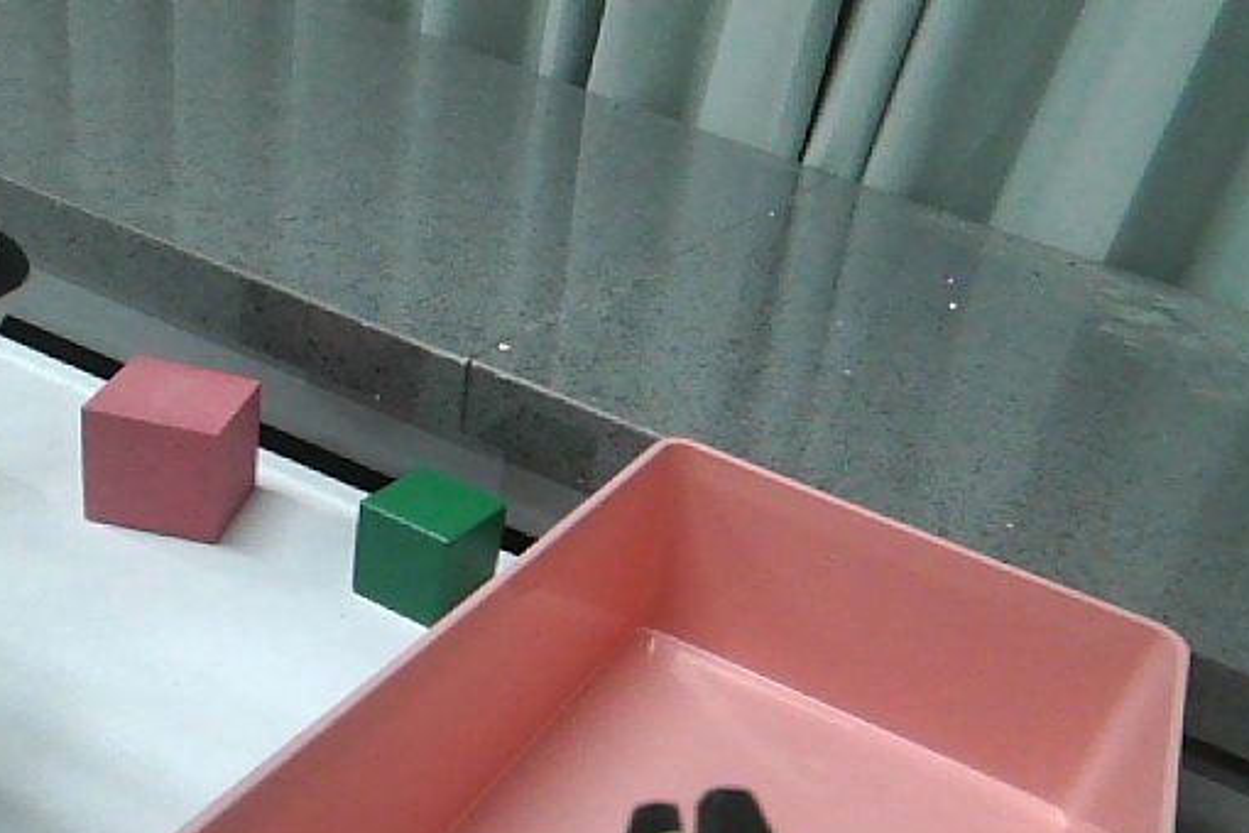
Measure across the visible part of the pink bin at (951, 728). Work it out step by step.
Actual size ≈ 29.7 cm
Edges: (211, 807), (1171, 807)
Size in the image = 1171 - 211 = 960 px
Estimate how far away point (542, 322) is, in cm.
64.0
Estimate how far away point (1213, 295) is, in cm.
107.9
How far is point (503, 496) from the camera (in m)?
0.61
